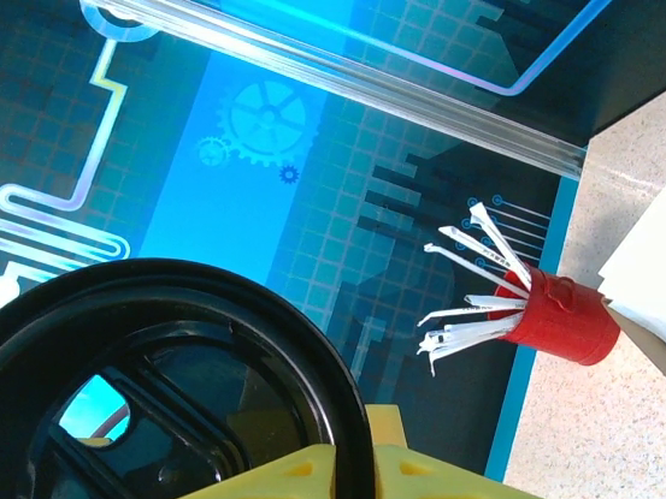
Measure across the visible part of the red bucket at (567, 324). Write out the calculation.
True span ≈ 8.4 cm
Edge pixels: (554, 354), (577, 284)
Span in the image = √((577 − 554)² + (354 − 284)²) = 74 px
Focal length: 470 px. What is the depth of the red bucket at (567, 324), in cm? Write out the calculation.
Depth = focal length × true span ÷ span in the image = 470 × 8.4 ÷ 74 = 53.4 cm
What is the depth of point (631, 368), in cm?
48.7
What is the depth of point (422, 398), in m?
0.736
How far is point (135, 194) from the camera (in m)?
0.700
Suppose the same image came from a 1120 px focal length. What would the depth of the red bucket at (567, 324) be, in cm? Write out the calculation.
Depth = focal length × true span ÷ span in the image = 1120 × 8.4 ÷ 74 = 127.1 cm
